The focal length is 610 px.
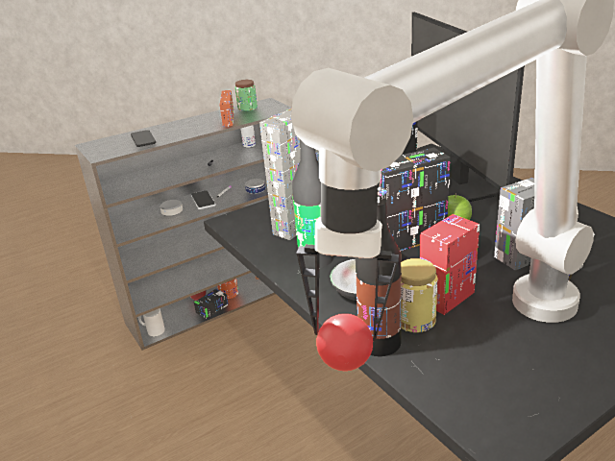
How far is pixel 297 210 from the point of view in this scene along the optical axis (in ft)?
4.12

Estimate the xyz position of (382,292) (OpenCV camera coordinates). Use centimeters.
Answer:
(12.2, 10.1, 98.1)

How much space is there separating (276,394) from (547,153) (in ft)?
5.17

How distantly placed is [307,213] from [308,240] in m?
0.06

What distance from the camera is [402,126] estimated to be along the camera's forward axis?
64.4cm

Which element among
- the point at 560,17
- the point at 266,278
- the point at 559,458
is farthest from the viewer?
the point at 266,278

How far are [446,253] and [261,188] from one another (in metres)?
1.58

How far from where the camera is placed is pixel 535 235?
41.11 inches

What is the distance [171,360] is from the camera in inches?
96.73

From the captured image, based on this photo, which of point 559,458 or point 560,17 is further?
point 559,458

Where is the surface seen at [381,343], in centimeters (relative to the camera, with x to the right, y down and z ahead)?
(12.7, 19.3, 103.3)

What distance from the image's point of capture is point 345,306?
118.0cm

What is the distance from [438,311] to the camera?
114.0cm

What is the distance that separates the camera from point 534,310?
3.559ft

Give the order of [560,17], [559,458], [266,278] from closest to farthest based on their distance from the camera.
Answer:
1. [560,17]
2. [559,458]
3. [266,278]

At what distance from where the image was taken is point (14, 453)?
2.11 m

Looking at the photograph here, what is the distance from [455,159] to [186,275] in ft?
4.82

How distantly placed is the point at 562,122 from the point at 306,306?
22.81 inches

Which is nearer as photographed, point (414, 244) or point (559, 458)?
point (559, 458)

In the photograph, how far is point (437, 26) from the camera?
59.28 inches

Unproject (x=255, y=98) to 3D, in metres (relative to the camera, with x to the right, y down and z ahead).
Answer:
(-0.213, -0.538, 2.491)

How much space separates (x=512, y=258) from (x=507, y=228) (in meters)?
0.07
